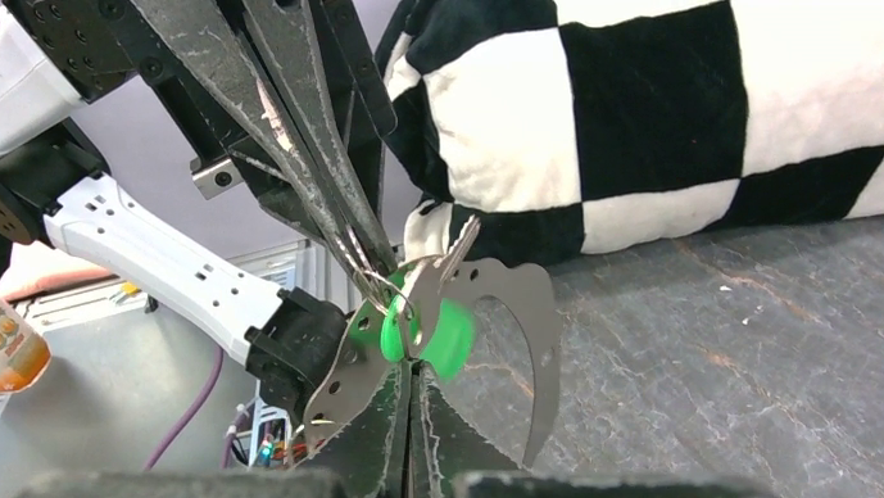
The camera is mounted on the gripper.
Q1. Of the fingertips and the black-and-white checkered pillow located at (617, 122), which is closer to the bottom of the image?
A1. the fingertips

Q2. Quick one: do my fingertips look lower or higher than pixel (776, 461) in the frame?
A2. higher

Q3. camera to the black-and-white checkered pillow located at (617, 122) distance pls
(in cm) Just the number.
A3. 49.6

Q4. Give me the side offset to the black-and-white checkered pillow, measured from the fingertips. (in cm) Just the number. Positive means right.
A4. 18.2

